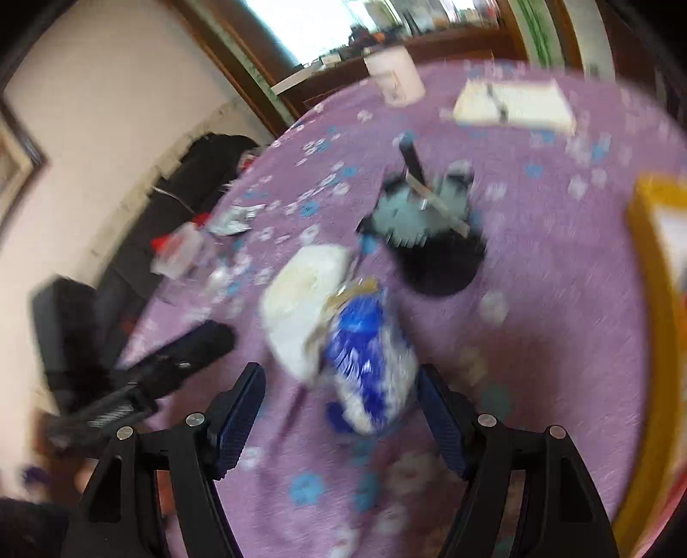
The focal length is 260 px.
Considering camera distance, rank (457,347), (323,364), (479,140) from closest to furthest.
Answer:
(457,347), (323,364), (479,140)

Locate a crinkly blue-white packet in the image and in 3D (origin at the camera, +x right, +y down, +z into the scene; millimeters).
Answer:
(366, 364), at (12, 29, 111)

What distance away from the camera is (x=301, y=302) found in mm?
188

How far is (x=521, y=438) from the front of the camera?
0.063 m

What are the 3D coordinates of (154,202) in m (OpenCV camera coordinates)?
(-0.914, -0.465, 1.017)

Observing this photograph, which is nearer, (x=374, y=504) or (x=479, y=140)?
(x=374, y=504)

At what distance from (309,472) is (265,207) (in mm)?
343

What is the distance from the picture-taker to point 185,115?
113.9cm

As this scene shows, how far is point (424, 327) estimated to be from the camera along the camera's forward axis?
5.99 inches

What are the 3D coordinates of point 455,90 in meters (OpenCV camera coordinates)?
(0.204, -0.358, 0.321)

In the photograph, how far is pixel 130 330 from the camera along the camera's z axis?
90.9 cm

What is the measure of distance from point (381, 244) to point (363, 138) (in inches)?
9.84

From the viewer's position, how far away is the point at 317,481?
4.89 inches

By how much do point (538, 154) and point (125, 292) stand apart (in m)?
1.389

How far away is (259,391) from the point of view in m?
0.106

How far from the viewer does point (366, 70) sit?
832mm

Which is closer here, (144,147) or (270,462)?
(270,462)

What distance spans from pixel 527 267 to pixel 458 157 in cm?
15.3
